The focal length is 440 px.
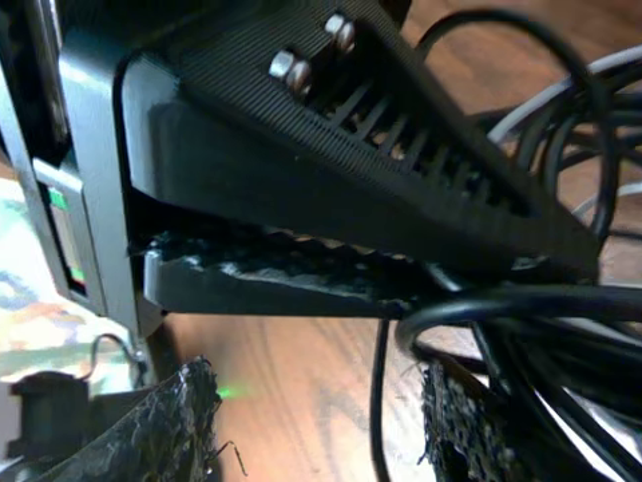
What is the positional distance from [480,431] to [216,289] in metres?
0.049

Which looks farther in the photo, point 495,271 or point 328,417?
point 328,417

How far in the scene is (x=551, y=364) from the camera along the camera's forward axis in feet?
0.262

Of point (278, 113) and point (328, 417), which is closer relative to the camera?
point (278, 113)

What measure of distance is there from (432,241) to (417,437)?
0.653 ft

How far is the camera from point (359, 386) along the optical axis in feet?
0.887

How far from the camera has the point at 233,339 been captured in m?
0.397

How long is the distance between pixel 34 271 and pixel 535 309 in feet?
3.428

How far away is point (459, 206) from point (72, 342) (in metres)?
1.181

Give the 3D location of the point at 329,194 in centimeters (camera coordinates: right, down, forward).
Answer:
(0.1, -0.7, 6.3)

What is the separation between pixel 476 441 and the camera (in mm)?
67

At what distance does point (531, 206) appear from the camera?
79 millimetres

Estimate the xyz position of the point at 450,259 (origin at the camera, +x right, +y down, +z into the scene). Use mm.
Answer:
(21, 3, 70)

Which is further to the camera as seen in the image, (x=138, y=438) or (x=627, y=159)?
(x=627, y=159)

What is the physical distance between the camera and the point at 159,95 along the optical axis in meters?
0.053

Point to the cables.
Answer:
(582, 336)

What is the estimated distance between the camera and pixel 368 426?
0.261 meters

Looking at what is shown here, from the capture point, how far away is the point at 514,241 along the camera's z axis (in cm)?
7.1
